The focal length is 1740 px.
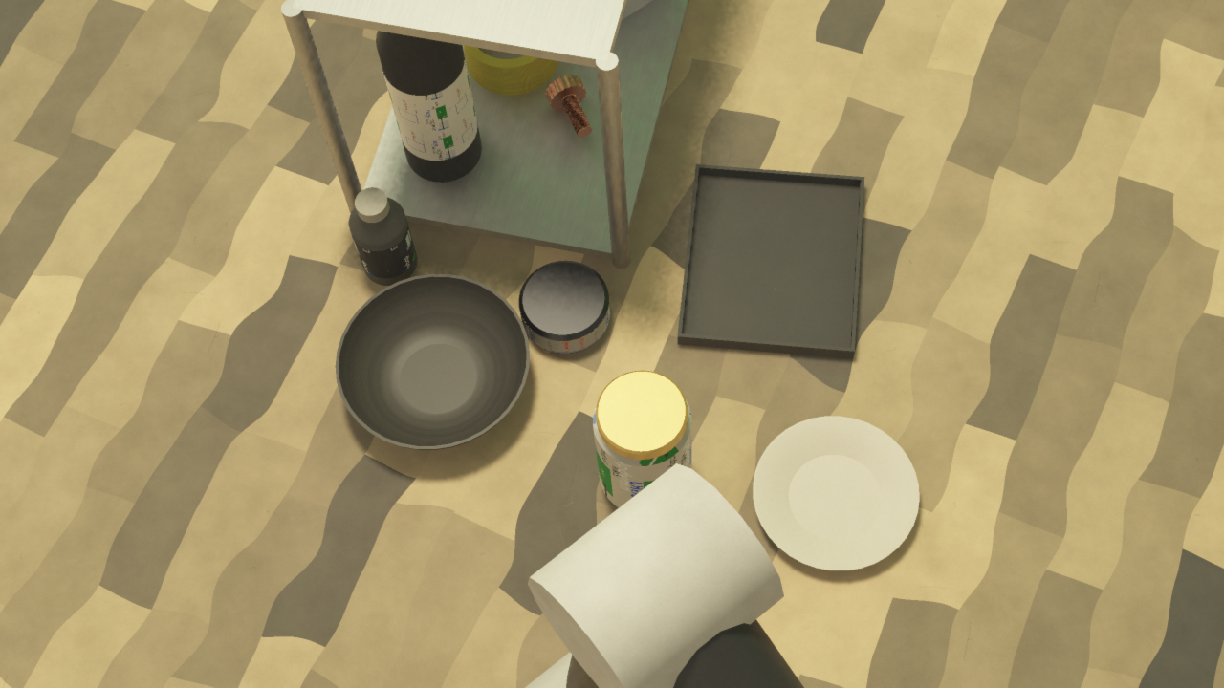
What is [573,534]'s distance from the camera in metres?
1.563

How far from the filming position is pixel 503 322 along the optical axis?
5.350ft

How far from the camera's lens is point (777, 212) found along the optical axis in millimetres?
1698

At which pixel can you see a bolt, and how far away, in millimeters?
(569, 101), 1725 millimeters

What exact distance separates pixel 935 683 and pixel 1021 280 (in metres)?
0.406

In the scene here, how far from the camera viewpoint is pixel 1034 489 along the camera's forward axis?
5.131 ft

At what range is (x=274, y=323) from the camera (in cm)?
167.0

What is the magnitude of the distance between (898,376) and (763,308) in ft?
0.466

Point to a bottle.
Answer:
(382, 237)

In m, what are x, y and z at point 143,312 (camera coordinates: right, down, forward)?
(-0.451, -0.030, 1.680)

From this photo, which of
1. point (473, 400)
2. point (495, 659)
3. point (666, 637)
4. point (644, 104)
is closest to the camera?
point (666, 637)

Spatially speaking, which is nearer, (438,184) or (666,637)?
(666,637)

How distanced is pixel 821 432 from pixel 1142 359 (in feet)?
1.017

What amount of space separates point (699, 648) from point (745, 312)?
0.730 m

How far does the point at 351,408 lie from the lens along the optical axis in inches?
62.16

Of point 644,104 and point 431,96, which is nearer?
point 431,96

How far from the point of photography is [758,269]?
167.1cm

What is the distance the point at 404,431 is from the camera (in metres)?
1.599

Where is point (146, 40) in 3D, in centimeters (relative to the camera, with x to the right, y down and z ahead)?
(-48.7, -31.8, 182.4)
